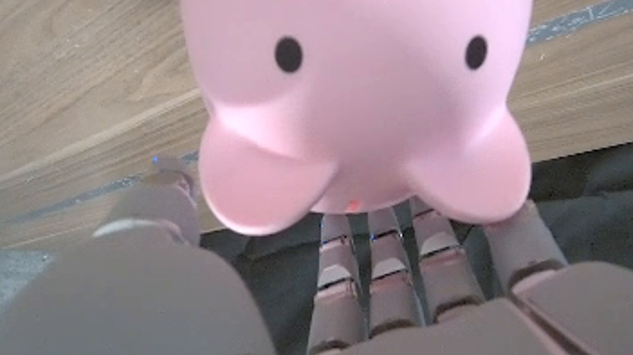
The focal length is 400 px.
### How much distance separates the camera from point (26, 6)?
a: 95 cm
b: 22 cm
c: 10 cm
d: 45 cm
b

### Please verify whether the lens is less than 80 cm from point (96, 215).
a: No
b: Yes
b

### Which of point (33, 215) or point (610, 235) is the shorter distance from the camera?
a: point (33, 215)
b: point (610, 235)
b

